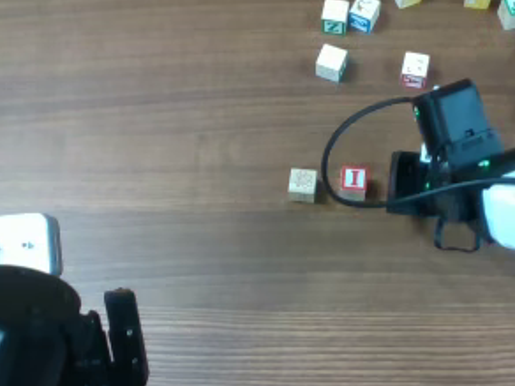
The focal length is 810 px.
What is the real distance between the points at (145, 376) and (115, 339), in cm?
3.4
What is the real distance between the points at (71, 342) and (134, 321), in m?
0.045
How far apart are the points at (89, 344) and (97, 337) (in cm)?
0.8
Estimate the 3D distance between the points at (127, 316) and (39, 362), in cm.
13.4
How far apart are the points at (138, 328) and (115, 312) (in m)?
0.018
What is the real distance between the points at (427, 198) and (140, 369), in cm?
38.5
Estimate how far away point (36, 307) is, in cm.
39.9
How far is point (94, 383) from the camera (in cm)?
52.5
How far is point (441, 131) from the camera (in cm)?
73.6
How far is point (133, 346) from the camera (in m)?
0.539
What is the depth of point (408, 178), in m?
0.841
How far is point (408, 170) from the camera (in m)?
0.840
